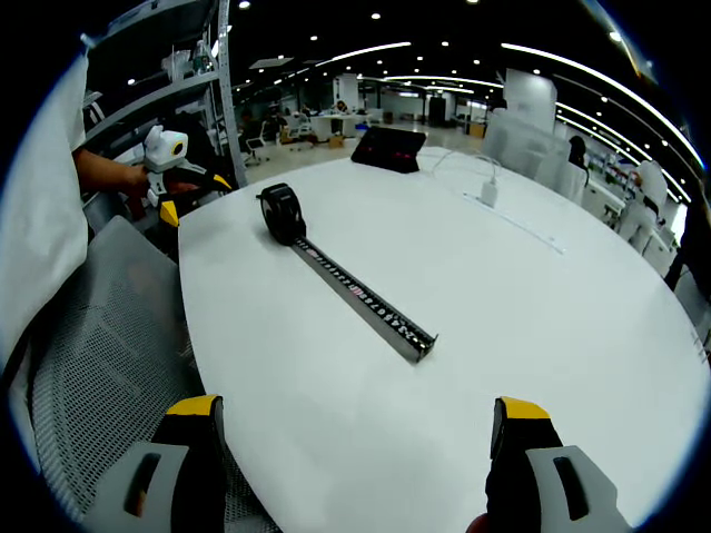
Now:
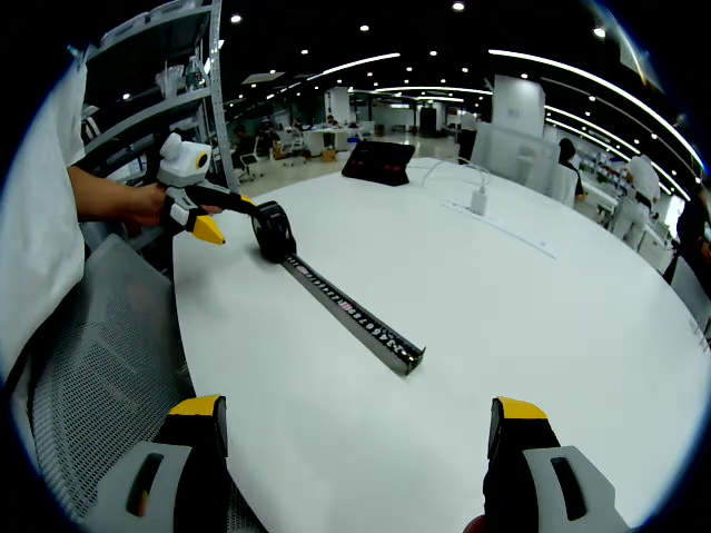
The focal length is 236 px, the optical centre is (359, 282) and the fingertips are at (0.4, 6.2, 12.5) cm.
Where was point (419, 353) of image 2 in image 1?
[431, 340]
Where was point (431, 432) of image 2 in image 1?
[438, 422]
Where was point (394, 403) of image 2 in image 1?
[402, 393]
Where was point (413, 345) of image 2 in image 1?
[425, 332]
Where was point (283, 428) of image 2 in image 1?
[288, 414]
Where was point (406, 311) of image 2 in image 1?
[418, 297]
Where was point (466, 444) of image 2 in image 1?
[471, 437]
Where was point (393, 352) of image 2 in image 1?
[405, 338]
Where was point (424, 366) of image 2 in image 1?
[435, 354]
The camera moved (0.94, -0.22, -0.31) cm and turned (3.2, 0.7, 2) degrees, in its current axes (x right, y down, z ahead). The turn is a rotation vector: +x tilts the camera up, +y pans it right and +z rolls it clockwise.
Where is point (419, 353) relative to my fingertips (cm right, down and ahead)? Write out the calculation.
Same point in image 1: (431, 340)
Lens distortion: too large to triangulate
Depth by eye ~ 20.3 cm
Right of the camera ~ 5.4 cm
Down from the camera ~ 6.4 cm
Offset = (right, down, depth) - fingertips = (5.4, 6.4, 20.3) - (0.4, 6.2, 12.5) = (5.0, 0.2, 7.8) cm
Is that point where the fingertips would close? no
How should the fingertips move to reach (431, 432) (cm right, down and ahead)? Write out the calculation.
Same point in image 1: (438, 422)
Lens distortion: too large to triangulate
Depth by eye ~ 15.5 cm
Right of the camera ~ 5.7 cm
Down from the camera ~ 12.0 cm
Offset = (right, down, depth) - fingertips = (5.7, 12.0, 15.5) - (0.4, 6.2, 12.5) = (5.3, 5.8, 3.0) cm
Is that point where the fingertips would close? no
